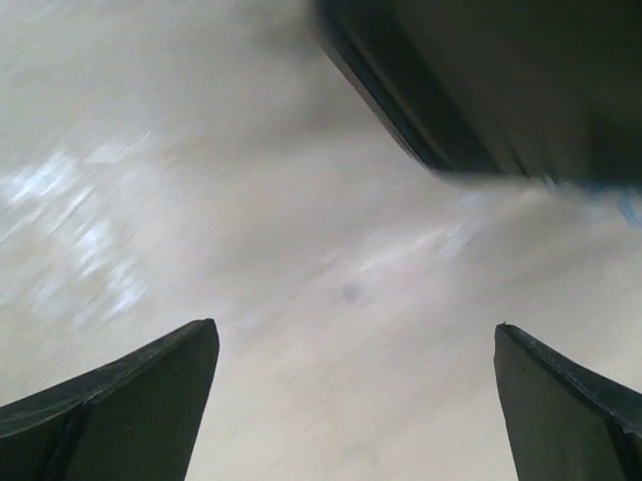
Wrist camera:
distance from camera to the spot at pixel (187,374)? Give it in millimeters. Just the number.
128
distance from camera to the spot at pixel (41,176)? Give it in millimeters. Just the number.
216
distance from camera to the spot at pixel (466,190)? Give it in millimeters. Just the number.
248
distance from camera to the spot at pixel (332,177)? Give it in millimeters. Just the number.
235
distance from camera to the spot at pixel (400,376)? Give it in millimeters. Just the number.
279
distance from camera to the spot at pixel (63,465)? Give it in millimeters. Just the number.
80
